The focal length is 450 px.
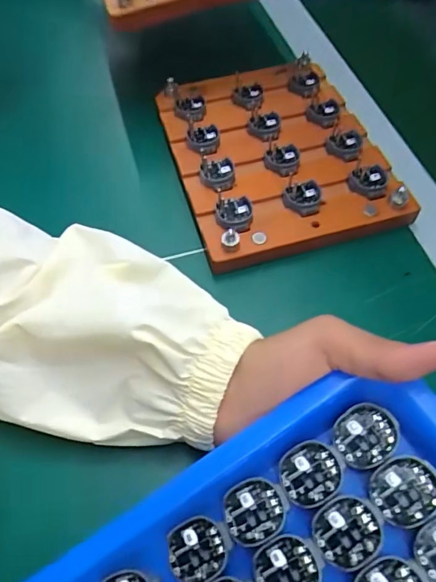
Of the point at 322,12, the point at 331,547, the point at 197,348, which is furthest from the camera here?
the point at 322,12

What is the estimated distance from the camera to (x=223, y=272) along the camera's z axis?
1.013 feet

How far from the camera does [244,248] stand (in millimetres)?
299

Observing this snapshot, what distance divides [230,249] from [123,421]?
4.96 inches

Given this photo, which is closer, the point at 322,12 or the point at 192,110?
the point at 192,110

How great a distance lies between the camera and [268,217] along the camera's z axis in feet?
1.040

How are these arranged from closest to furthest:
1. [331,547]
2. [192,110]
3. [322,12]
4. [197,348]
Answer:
1. [331,547]
2. [197,348]
3. [192,110]
4. [322,12]

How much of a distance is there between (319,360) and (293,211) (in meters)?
0.141

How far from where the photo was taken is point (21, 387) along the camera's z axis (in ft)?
0.768

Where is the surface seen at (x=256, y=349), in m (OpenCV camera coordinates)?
(0.018, 0.028, 0.217)

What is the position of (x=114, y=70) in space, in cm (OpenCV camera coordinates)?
(-11.8, -25.2, 51.9)

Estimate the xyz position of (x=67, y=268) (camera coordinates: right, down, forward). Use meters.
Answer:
(-0.079, -0.012, 0.240)

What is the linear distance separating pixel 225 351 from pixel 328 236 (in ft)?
0.434

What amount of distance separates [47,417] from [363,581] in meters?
0.163

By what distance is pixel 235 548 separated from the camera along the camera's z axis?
19.7cm

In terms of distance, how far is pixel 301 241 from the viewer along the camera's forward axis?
1.006 ft

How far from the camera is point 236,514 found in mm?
202

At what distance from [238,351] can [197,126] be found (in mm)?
220

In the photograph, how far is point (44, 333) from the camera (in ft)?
0.731

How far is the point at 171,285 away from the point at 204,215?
0.098m

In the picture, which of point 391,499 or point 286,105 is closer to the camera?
point 391,499

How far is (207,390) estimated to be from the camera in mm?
217

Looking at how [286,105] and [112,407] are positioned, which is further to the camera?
[286,105]
